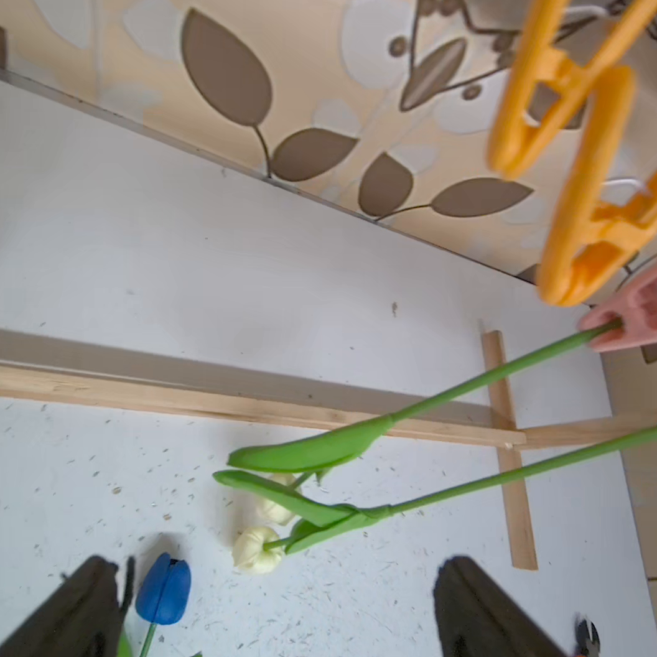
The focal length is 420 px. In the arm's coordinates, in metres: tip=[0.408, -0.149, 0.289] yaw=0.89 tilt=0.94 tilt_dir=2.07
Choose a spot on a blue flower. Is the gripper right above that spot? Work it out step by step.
Blue flower: at (164, 590)
Spot straight below the gripper: (117, 536)
Gap right in the image ≈ 0.032 m
Gap up in the image ≈ -0.033 m
Image right, in the arm's axes = (cos(yaw), sin(yaw)) = (cos(0.89), sin(0.89)) = (0.629, 0.777)
Image up, in the arm's axes = (-sin(yaw), cos(yaw)) = (-0.777, 0.629)
Move = gap right × image right + gap up × image up = 0.032 × (0.629, 0.777) + (-0.033) × (-0.777, 0.629) = (0.046, 0.004) m
New position = tip + move = (0.408, -0.149) + (0.046, 0.004) = (0.454, -0.145) m
Distance to move = √(0.046² + 0.004²) = 0.046 m
Lined up (within 0.02 m)? 0.046 ≥ 0.02, so no
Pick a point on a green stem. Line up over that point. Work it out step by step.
Green stem: at (147, 642)
Spot straight below the gripper: (117, 536)
Gap right in the image ≈ 0.029 m
Gap up in the image ≈ -0.067 m
Image right, in the arm's axes = (cos(yaw), sin(yaw)) = (cos(0.89), sin(0.89)) = (0.629, 0.777)
Image up, in the arm's axes = (-sin(yaw), cos(yaw)) = (-0.777, 0.629)
Move = gap right × image right + gap up × image up = 0.029 × (0.629, 0.777) + (-0.067) × (-0.777, 0.629) = (0.070, -0.020) m
New position = tip + move = (0.408, -0.149) + (0.070, -0.020) = (0.478, -0.169) m
Distance to move = √(0.070² + (-0.020)²) = 0.073 m
Lined up before moving (within 0.02 m)? 0.073 ≥ 0.02, so no
